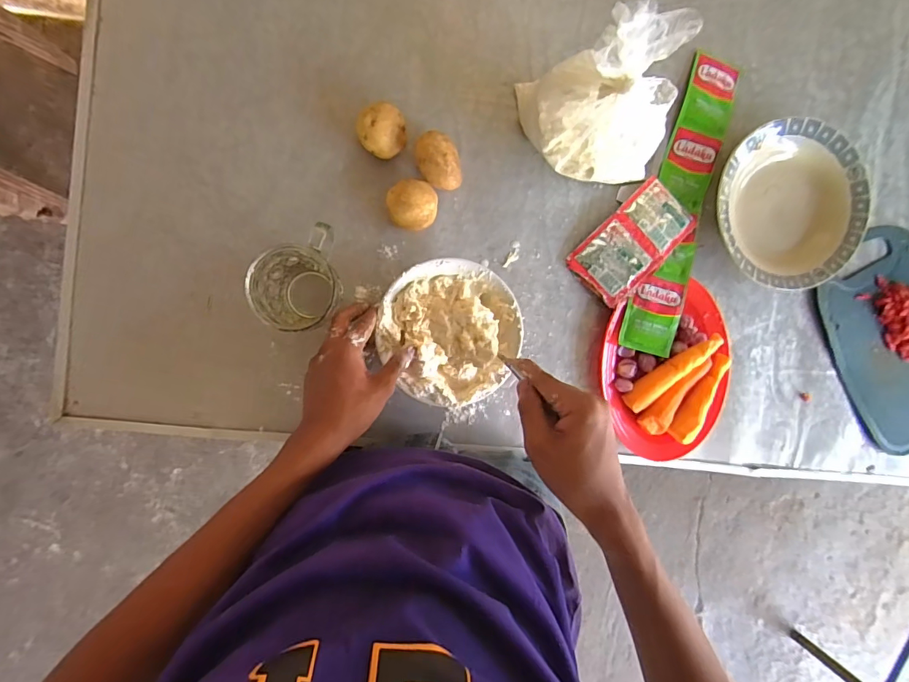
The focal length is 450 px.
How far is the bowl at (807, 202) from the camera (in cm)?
56.1
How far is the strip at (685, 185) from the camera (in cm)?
54.8
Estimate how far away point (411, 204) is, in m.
0.478
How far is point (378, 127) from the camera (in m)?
0.472
